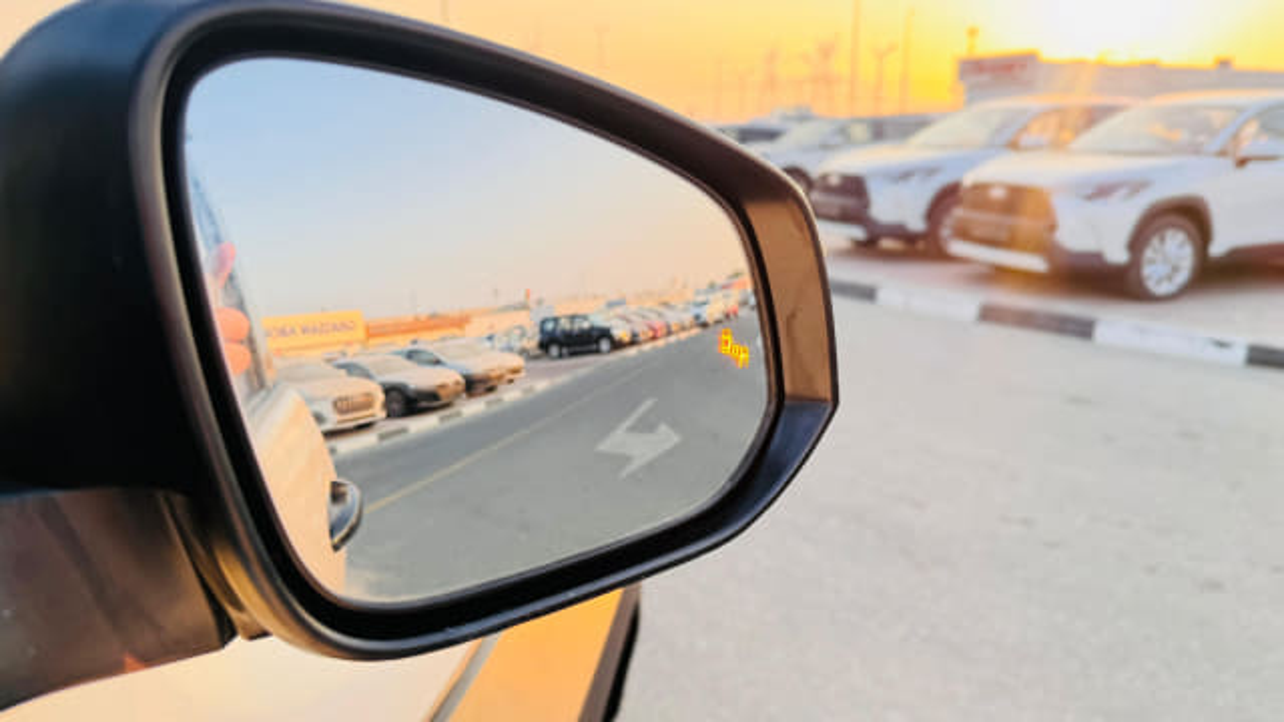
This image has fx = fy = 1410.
the mirror glass depth value:
38.0 centimeters.
farther from lens, pixel <693, 287> or pixel <203, 618>:
Pixel <693, 287>.
camera-to-pixel <173, 370> distance:
28.3 centimeters.
sensor-to-pixel <27, 67> distance:
28.5 centimeters.
